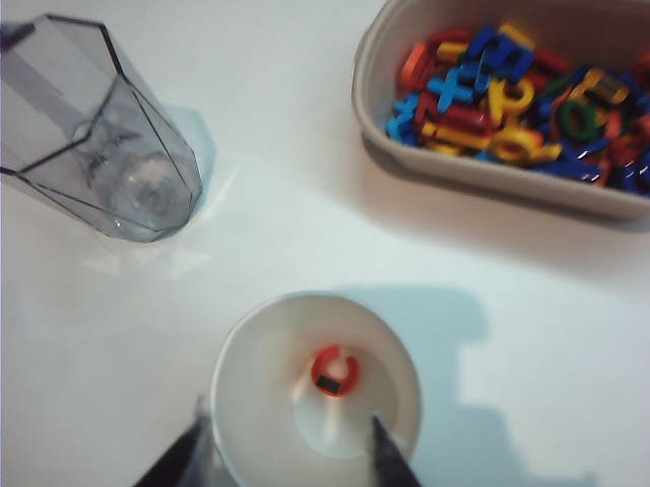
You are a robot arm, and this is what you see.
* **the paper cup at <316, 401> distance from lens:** 0.23 meters.
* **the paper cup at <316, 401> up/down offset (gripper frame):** Down: 0.11 meters.
